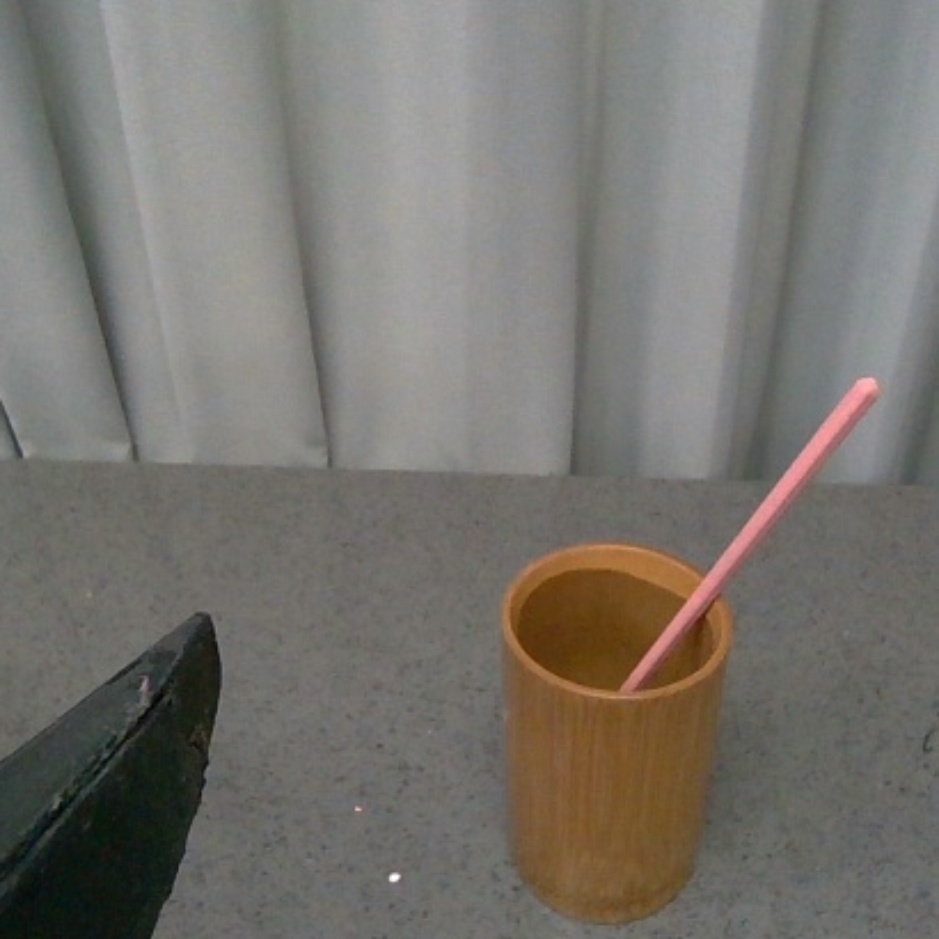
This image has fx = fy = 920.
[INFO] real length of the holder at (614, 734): 5.9 inches
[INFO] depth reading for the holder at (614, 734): 11.9 inches
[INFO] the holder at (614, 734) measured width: 2.9 inches
